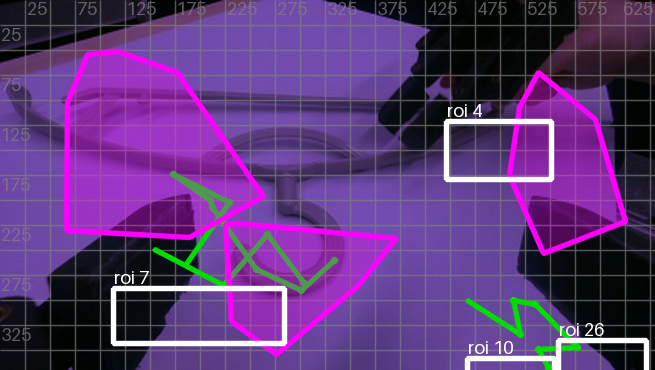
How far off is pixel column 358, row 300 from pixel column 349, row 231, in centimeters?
4.6 cm.
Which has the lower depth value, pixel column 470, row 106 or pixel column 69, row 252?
Pixel column 69, row 252.
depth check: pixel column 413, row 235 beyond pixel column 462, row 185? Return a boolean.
False
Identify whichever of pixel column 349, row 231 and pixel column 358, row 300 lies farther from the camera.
Pixel column 349, row 231.
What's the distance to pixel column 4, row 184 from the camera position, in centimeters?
21.8 cm.
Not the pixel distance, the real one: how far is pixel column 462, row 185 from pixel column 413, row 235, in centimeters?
6.9 cm.
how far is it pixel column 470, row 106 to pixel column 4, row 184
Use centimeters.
30.9 cm.
